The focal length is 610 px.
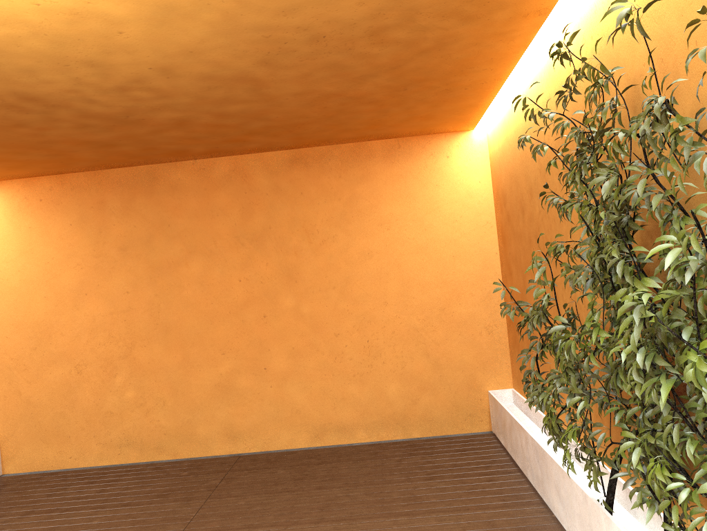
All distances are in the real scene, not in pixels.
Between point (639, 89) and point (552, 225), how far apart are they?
159cm

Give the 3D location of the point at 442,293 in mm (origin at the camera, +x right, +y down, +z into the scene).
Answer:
(893, 279, 6117)

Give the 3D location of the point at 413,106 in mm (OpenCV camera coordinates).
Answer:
(493, -1309, 5056)

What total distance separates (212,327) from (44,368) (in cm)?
179

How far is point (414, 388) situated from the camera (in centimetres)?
611

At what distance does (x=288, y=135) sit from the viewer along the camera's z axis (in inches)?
221

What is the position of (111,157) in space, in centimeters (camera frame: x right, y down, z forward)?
(-229, -102, 580)

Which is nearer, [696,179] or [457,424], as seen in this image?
[696,179]

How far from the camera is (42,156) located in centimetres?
549

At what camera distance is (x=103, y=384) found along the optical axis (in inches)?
246

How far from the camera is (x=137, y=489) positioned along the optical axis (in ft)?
17.4

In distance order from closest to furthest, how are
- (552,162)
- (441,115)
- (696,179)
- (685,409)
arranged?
1. (685,409)
2. (696,179)
3. (552,162)
4. (441,115)

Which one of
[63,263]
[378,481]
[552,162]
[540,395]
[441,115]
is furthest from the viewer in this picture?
[63,263]

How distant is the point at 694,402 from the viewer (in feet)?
5.90

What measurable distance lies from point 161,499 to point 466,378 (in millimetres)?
3011

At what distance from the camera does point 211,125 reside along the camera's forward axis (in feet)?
16.5

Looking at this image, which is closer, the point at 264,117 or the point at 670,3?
the point at 670,3

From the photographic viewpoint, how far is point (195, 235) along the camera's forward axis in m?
6.23

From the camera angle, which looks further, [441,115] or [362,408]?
[362,408]

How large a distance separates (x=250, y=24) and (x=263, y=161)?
10.1 feet

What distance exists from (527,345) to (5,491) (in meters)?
4.92

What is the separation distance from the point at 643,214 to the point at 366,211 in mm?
3599

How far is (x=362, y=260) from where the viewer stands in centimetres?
616
